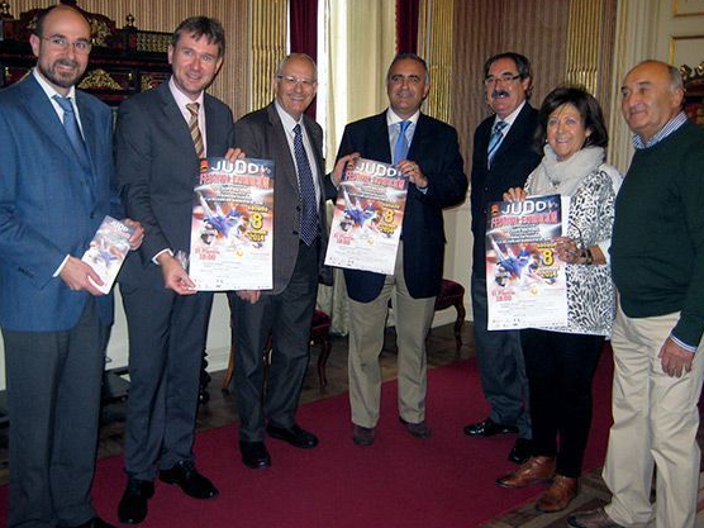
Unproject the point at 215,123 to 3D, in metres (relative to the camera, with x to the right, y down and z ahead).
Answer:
(-0.55, -0.57, 3.10)

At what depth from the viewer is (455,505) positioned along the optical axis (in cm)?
322

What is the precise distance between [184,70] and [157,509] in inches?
68.7

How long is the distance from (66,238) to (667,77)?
207cm

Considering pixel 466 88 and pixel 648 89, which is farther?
pixel 466 88

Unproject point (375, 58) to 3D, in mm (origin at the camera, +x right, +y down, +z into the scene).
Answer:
(184, -1610, 6035)

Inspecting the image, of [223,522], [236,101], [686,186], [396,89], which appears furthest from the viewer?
[236,101]

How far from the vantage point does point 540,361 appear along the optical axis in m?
3.10

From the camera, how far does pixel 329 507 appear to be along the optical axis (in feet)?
10.4

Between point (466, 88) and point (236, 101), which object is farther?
point (466, 88)

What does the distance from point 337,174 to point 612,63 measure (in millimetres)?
3521

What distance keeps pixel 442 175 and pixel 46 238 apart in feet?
5.99

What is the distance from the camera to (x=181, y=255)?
296cm

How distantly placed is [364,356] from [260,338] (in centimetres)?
56

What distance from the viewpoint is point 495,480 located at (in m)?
3.47

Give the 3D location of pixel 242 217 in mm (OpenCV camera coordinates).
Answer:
(-436, -186, 3055)

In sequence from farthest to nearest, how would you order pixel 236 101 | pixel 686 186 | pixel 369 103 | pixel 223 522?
pixel 369 103
pixel 236 101
pixel 223 522
pixel 686 186

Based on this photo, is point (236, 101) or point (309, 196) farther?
point (236, 101)

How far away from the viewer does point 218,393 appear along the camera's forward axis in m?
4.65

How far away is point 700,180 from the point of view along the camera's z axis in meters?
2.45

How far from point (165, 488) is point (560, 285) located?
186 cm

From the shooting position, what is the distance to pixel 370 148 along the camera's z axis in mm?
3628

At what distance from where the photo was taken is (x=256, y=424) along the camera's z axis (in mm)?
3565
